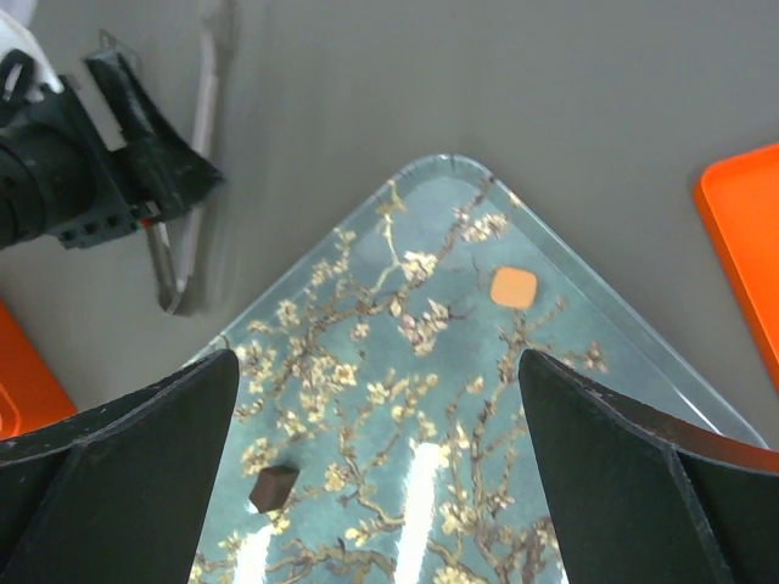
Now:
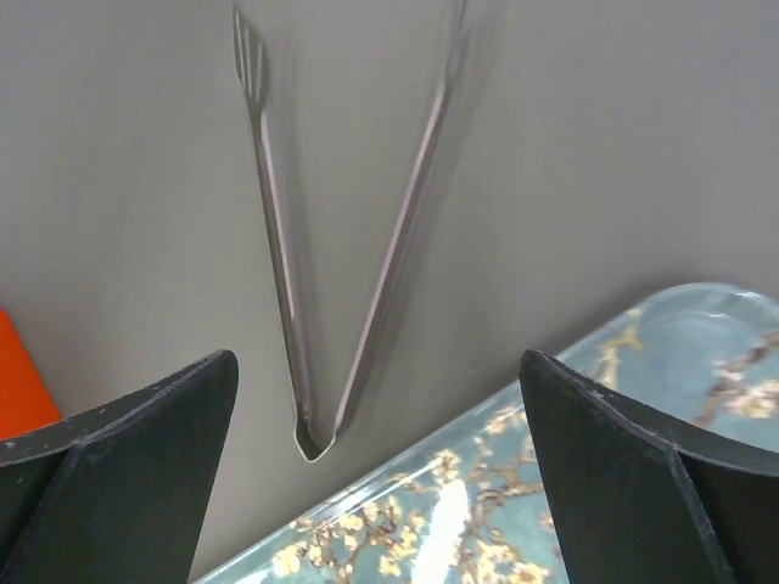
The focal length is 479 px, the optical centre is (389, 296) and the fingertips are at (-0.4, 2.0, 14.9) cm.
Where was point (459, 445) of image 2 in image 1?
[295, 296]
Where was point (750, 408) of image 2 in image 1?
[476, 234]
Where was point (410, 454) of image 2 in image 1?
[261, 307]
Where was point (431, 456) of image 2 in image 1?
[276, 306]
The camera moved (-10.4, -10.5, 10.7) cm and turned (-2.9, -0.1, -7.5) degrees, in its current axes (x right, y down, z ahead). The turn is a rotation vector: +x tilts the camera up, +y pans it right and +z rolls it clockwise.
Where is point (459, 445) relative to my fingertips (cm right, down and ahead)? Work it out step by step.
Match in image 1: (295, 296)
Lens distortion: small
Corrected for the turn = (295, 296) rotated by (2.9, 0.1, 7.5) degrees = (298, 260)
Parallax in y = 260 − 445 = -185 px
Pixels from centre = 260 − 296 = -36 px
Depth = (focal length × move down − pixels from centre × move ahead) ÷ parallax = (479 × (-10.5) − (-36) × 10.7) ÷ (-185) = (-5029.5 − (-385.2)) ÷ (-185) = -4644.3 ÷ (-185) = 25.1 cm
Right of the camera = (x − centre x) × depth ÷ focal length = (459 − 389) × 25.1 ÷ 479 = 3.7 cm
Down from the camera = (y − centre y) × depth ÷ focal length = (445 − 296) × 25.1 ÷ 479 = 7.8 cm
Offset = (right, down, depth) − fingertips = (3.7, 7.8, 25.1) − (-0.4, 2.0, 14.9) = (4.1, 5.8, 10.2) cm
Between the fingers? no
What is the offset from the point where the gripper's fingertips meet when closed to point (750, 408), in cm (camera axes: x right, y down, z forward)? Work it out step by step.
Match in image 1: (476, 234)
Lens distortion: small
Corrected for the turn = (476, 234) rotated by (2.9, 0.1, 7.5) degrees = (486, 221)
Parallax in x = 486 − 750 = -264 px
Pixels from centre = 486 − 389 = 97 px
Depth = (focal length × move right − pixels from centre × move ahead) ÷ parallax = (479 × (-10.4) − 97 × 10.7) ÷ (-264) = (-4981.6 − 1037.9) ÷ (-264) = -6019.5 ÷ (-264) = 22.8 cm
Right of the camera ≈ 17.5 cm
Down from the camera ≈ 5.4 cm
Offset = (right, down, depth) − fingertips = (17.5, 5.4, 22.8) − (-0.4, 2.0, 14.9) = (17.9, 3.4, 7.9) cm
Between the fingers? no
